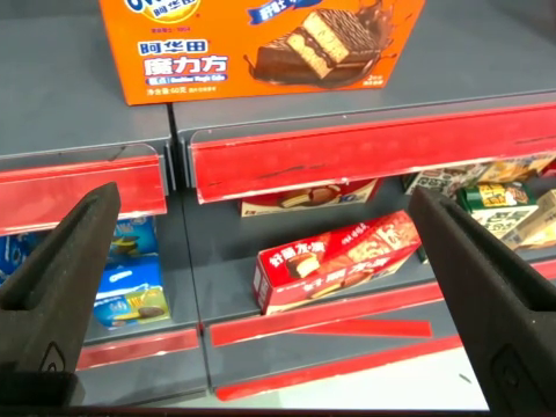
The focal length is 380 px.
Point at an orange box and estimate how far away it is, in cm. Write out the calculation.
Location: (260, 46)
Endpoints: (111, 52), (401, 52)
Span in pixels = 401 - 111 = 290 px
True span ≈ 18.6 cm
Distance from the camera = focal length · true span / span in pixels = 380 · 18.6 / 290 = 24.4 cm
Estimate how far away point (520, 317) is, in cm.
7.5
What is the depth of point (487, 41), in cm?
31.5
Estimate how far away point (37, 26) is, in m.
0.290
